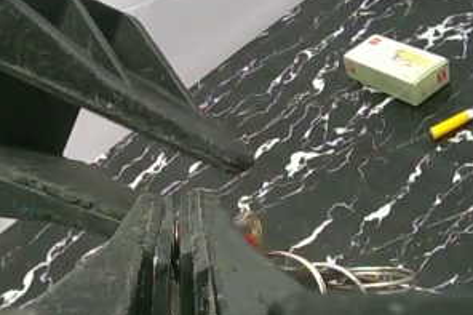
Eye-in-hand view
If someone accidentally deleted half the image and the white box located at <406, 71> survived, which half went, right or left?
Left
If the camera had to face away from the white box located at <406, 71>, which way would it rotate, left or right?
Left
